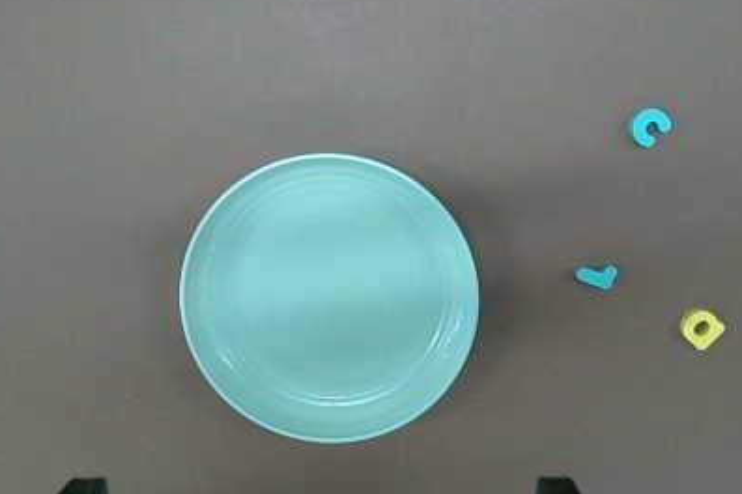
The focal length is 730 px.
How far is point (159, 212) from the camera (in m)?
0.496
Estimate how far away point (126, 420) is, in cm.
52.4
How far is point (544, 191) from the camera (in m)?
0.488
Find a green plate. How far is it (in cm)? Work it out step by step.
Pixel: (333, 294)
Endpoints: (180, 298), (477, 298)
Size in pixels = 477 - 180 = 297 px
Actual size ≈ 19.6 cm
Depth = focal length * actual size / size in pixels = 730 * 19.6 / 297 = 48.2 cm
